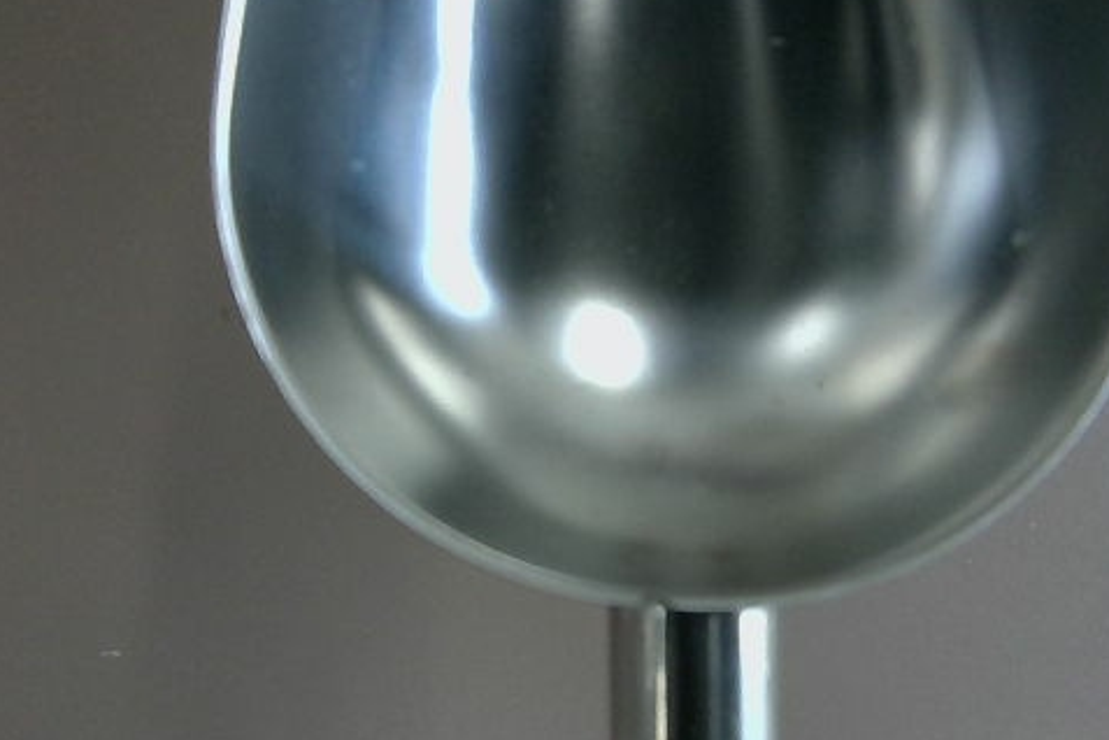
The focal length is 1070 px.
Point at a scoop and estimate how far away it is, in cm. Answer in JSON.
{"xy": [691, 215], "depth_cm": 13.3}
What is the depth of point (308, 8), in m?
0.12
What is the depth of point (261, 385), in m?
0.35
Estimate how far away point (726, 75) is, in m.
0.14
